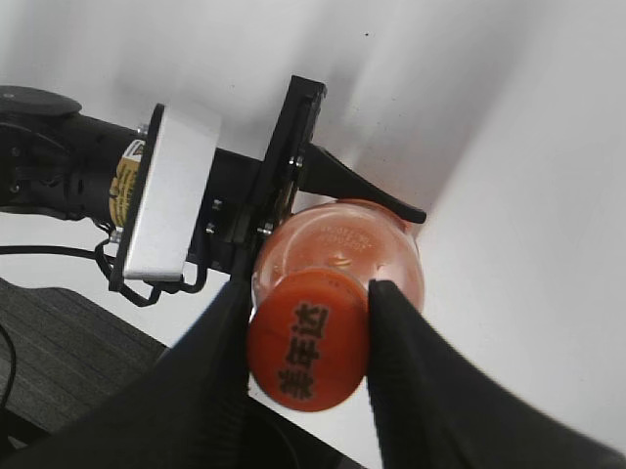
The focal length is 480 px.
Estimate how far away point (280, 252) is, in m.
0.16
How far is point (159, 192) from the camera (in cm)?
18.3
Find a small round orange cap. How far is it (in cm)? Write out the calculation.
Location: (307, 334)
Edge pixels: (308, 269), (308, 410)
Size in pixels = 410 - 269 = 141 px
True size ≈ 3.2 cm
Distance from the camera = focal length * true size / size in pixels = 480 * 3.2 / 141 = 10.9 cm
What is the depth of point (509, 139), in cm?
31.9
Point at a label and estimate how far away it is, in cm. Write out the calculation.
Location: (122, 185)
Edge pixels: (113, 223), (133, 141)
Size in pixels = sqrt((133 - 113)^2 + (223 - 141)^2) = 84 px
True size ≈ 4.6 cm
Distance from the camera = focal length * true size / size in pixels = 480 * 4.6 / 84 = 26.3 cm
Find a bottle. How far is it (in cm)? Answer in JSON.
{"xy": [348, 256], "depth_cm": 14.6}
